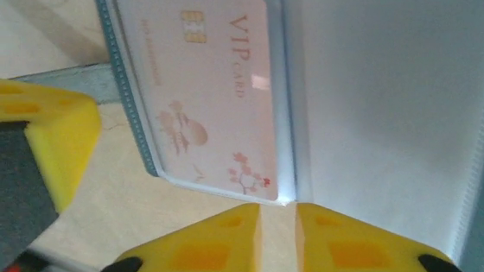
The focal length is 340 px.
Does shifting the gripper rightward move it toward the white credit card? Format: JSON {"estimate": false}
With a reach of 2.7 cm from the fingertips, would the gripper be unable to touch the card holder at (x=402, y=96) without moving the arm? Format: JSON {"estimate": true}
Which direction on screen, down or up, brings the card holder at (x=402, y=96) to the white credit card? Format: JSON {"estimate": "up"}
